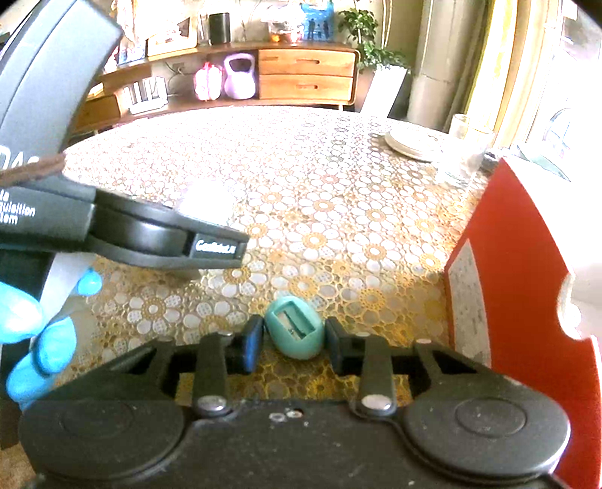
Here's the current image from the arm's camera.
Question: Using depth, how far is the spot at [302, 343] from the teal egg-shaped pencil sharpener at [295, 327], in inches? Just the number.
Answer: 0.4

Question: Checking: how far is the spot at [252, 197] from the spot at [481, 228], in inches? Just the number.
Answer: 7.8

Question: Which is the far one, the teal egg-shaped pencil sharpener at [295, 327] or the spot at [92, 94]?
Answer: spot at [92, 94]

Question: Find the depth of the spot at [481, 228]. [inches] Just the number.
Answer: 5.9

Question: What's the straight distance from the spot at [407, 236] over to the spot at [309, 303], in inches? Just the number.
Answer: 4.4

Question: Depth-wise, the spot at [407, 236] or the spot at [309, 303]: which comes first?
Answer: spot at [309, 303]

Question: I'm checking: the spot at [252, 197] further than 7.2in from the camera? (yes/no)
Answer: Yes.

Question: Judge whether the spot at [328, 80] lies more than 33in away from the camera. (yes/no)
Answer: Yes.

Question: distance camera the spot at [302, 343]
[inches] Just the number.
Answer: 5.5

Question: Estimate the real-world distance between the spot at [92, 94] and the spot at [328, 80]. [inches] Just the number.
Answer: 55.6

